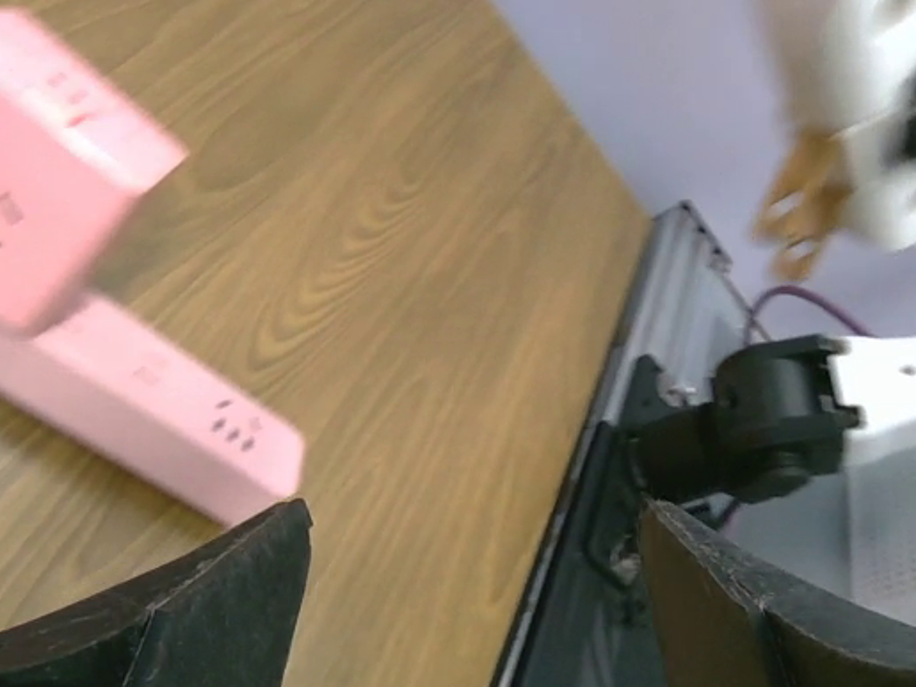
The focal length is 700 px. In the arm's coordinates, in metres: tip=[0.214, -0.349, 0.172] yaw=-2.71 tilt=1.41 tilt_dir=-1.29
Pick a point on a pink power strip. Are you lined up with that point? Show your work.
Pink power strip: at (43, 159)
Spot straight below the gripper: (188, 628)
Error right in the picture ≈ -0.092 m
Error up in the picture ≈ 0.095 m
Picture right, in the arm's axes = (cos(yaw), sin(yaw)) = (cos(-2.71), sin(-2.71)) = (-0.908, -0.418)
Picture up, in the arm's axes = (-sin(yaw), cos(yaw)) = (0.418, -0.908)
Move = error right × picture right + error up × picture up = -0.092 × (-0.908, -0.418) + 0.095 × (0.418, -0.908) = (0.123, -0.048) m
New position = tip + move = (0.214, -0.349) + (0.123, -0.048) = (0.337, -0.397) m
Length of the move = √(0.123² + (-0.048)²) = 0.132 m
Lined up (within 0.02 m)? 0.132 ≥ 0.02, so no
